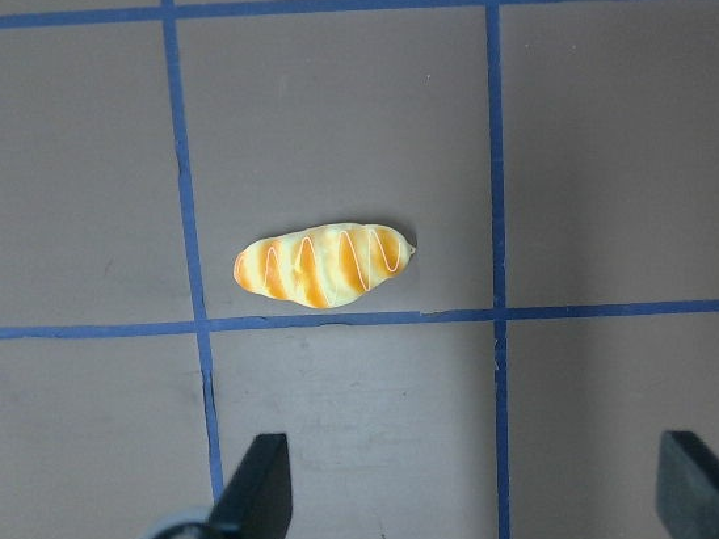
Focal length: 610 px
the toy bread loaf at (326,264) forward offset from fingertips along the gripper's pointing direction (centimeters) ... 29
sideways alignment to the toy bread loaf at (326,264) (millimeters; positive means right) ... -94
